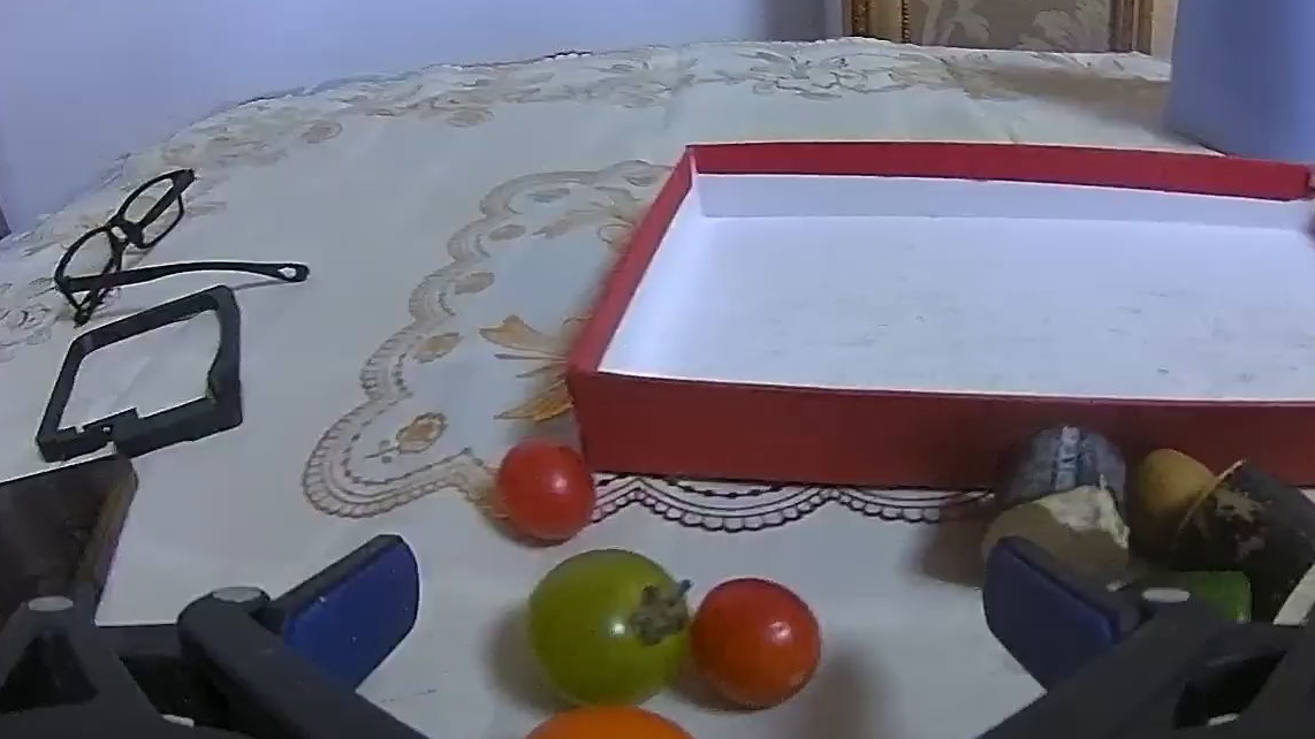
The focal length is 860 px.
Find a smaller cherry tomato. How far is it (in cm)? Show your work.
Location: (544, 481)
Endpoints: (522, 442), (569, 536)
Span in the image = √((569 − 522)² + (536 − 442)²) = 105 px
Physical span ≈ 2.8 cm
Distance from the camera = focal length × physical span ÷ span in the image = 860 × 2.8 ÷ 105 = 22.9 cm
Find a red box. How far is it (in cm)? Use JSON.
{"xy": [813, 310], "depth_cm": 31.7}
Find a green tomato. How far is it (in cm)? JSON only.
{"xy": [608, 622], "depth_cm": 16.2}
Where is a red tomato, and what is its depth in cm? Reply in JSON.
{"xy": [755, 642], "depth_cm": 16.5}
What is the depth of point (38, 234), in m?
0.50
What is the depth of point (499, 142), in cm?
52.7
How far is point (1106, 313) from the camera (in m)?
0.30
